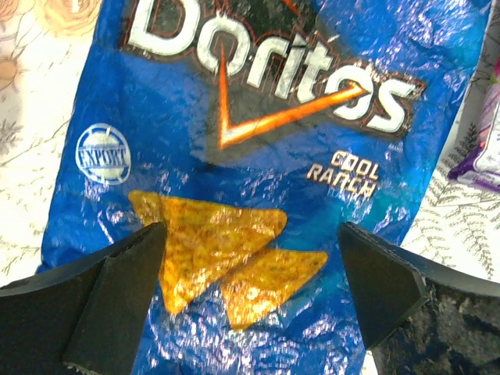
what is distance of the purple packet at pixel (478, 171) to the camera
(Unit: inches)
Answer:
5.6 inches.
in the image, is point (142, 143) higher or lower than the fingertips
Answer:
Higher.
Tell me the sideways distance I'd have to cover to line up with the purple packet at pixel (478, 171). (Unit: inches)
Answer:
4.3 inches to the right.
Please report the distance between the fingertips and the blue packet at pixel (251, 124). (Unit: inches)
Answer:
1.9 inches.
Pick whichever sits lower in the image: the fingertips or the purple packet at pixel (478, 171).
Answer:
The fingertips.
